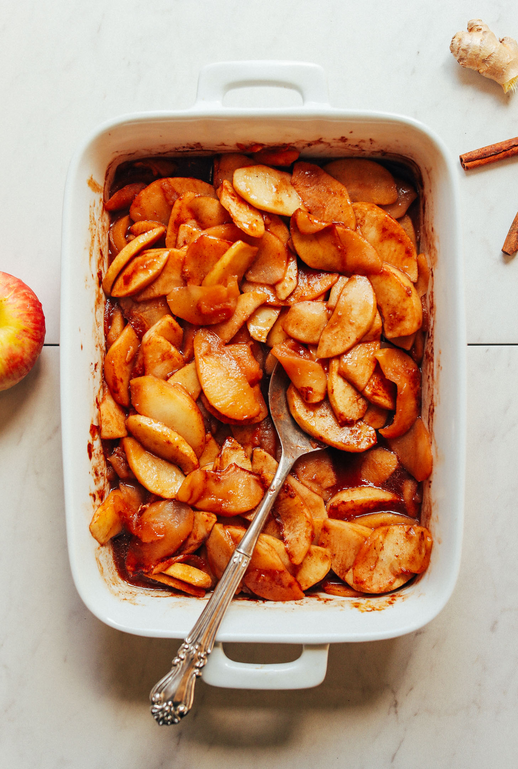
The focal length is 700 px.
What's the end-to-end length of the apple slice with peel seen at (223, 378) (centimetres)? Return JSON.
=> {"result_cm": 6.3}
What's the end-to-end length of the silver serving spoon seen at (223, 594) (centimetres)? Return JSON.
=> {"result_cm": 21.7}
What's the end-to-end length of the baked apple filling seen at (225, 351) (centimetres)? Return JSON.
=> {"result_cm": 28.6}
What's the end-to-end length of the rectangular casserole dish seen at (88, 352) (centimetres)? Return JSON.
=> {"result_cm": 37.7}
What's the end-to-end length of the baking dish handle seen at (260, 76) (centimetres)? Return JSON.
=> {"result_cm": 7.7}
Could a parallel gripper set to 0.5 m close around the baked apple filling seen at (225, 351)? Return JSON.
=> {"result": true}
